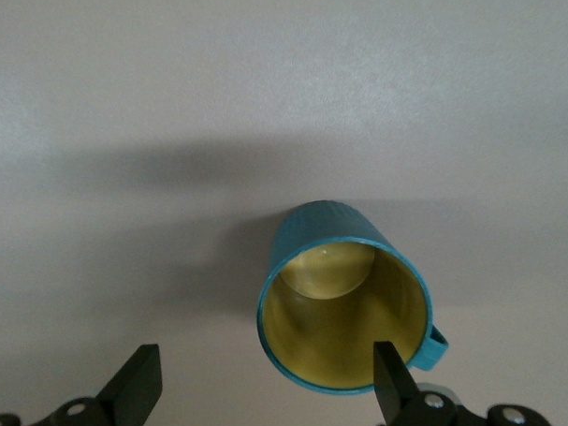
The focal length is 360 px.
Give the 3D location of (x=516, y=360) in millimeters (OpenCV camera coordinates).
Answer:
(188, 120, 285)

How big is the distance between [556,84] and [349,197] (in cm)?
15.3

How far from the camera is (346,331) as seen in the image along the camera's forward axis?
227 mm

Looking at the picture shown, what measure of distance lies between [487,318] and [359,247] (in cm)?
12.1

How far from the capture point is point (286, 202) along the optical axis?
0.256 m

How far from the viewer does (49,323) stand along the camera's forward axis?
284mm

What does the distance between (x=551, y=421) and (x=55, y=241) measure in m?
0.426

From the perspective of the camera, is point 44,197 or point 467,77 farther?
point 44,197

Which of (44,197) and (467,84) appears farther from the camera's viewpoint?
(44,197)

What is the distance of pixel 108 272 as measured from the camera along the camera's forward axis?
272mm

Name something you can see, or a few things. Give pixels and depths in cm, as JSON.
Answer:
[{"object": "cup", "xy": [342, 309], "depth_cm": 25.1}]

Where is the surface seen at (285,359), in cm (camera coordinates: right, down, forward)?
(0.1, 7.6, 18.7)

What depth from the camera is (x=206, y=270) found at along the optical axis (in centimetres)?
27.0

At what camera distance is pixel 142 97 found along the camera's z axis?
24.0 centimetres

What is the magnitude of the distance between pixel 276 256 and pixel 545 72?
0.212 metres

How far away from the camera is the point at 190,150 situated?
0.248 m

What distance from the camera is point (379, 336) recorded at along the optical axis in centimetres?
20.7

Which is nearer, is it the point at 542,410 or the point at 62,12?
the point at 62,12
